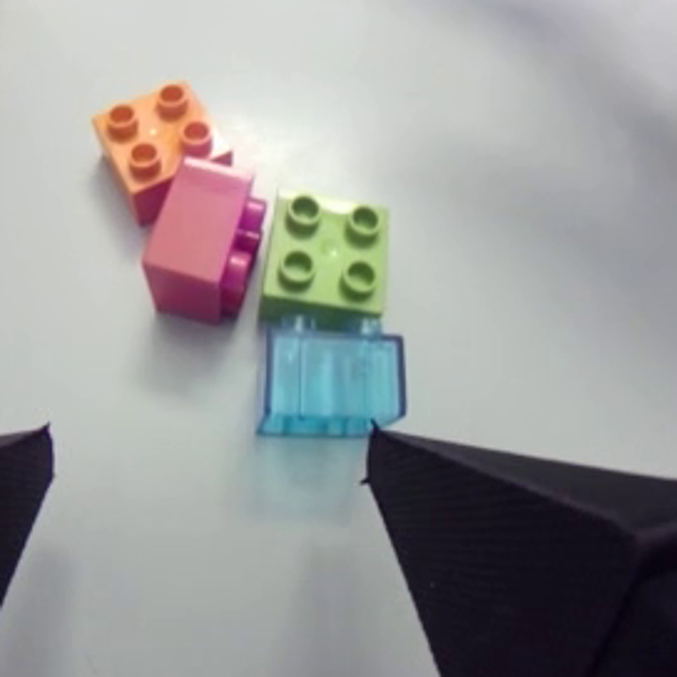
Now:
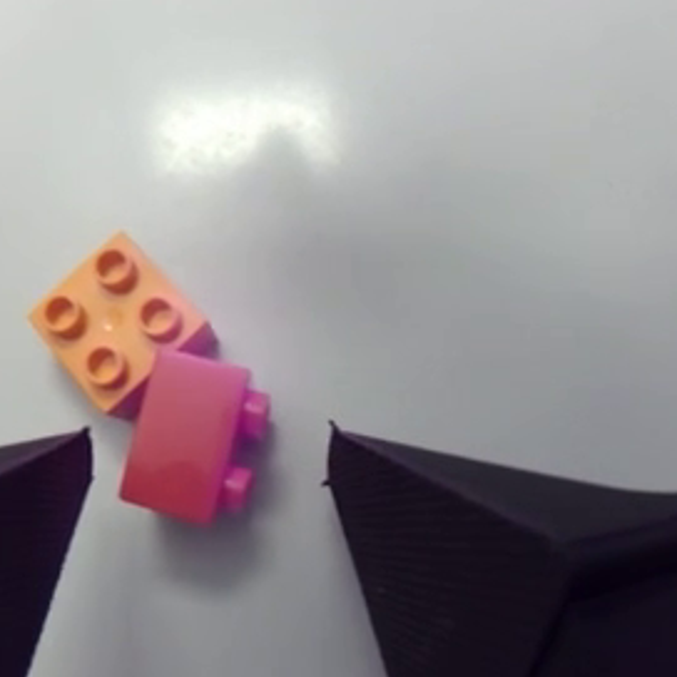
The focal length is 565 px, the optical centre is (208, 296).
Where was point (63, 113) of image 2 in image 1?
[157, 13]
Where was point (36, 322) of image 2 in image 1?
[98, 122]
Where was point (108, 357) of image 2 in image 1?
[149, 151]
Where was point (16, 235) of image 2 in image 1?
[93, 83]
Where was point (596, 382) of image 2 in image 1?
[541, 312]
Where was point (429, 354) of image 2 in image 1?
[400, 243]
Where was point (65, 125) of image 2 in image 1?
[156, 22]
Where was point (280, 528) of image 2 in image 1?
[243, 343]
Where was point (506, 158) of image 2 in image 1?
[496, 130]
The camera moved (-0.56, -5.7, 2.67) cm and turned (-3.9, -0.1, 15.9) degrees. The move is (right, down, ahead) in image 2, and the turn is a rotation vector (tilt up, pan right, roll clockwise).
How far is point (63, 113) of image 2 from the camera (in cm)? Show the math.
Match in image 1: (157, 13)
Lens distortion: too large to triangulate
Estimated depth ≈ 16.9 cm
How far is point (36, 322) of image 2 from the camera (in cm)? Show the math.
Match in image 1: (98, 122)
Lens distortion: too large to triangulate
Estimated depth ≈ 12.9 cm
